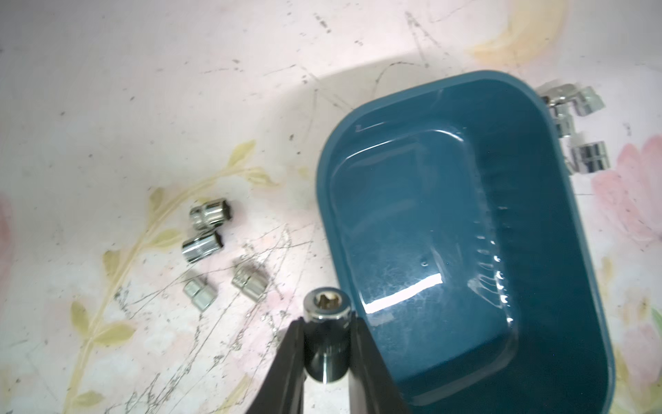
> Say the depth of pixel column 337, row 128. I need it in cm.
13.7 cm
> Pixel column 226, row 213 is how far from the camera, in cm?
18.2 cm
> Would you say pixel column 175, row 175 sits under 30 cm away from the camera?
yes
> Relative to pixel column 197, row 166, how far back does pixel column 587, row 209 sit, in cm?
4.4 cm
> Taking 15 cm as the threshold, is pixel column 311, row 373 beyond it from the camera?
no
